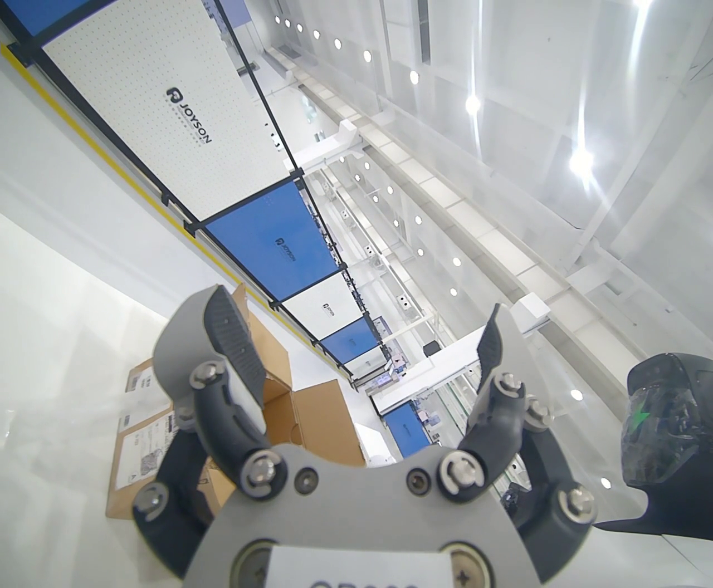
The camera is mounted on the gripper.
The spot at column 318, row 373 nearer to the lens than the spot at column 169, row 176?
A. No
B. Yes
A. No
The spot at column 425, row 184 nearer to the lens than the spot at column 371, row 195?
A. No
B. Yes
B. Yes
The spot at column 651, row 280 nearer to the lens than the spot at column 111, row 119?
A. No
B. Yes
A. No
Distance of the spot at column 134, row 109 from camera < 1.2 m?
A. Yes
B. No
B. No
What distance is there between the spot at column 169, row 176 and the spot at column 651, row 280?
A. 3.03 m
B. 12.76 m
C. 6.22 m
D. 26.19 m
C. 6.22 m
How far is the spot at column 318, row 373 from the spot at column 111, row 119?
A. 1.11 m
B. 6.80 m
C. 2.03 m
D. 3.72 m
D. 3.72 m
